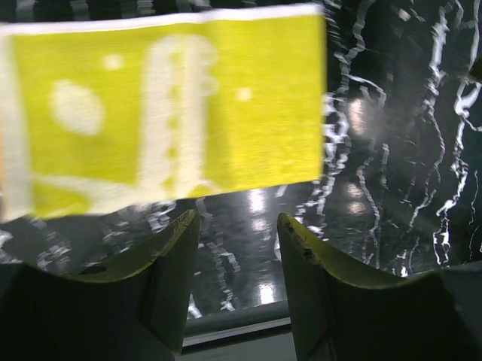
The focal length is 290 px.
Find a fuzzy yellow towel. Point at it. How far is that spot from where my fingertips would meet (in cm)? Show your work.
Where the fingertips would meet: pixel (238, 221), depth ≈ 14.9 cm
Fuzzy yellow towel: pixel (124, 113), depth ≈ 20.8 cm
Ahead = object depth − fingertip depth = 20.8 − 14.9 = 5.9 cm
Right of the fingertips ≈ -8.2 cm
Down from the fingertips ≈ -6.9 cm
Straight-line distance = √(ahead² + right² + down²) = √(5.9² + (-8.2)² + (-6.9)²) = 12.2 cm
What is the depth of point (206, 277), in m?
0.28
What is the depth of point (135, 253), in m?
0.09
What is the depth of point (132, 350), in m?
0.07
